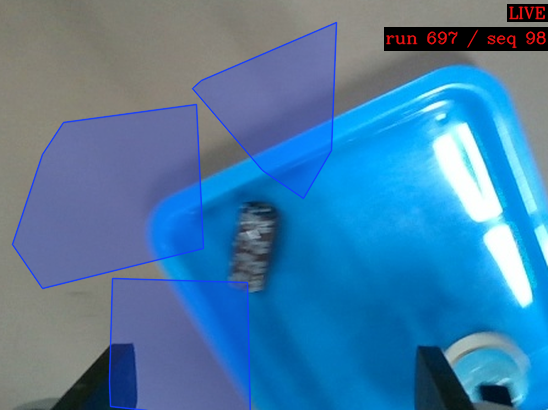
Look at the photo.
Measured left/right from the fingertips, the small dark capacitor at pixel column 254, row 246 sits 2.6 centimetres left.
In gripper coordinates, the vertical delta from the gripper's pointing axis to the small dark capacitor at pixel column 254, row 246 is 0.9 centimetres up.
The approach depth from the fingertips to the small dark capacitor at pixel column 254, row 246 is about 17.3 centimetres.
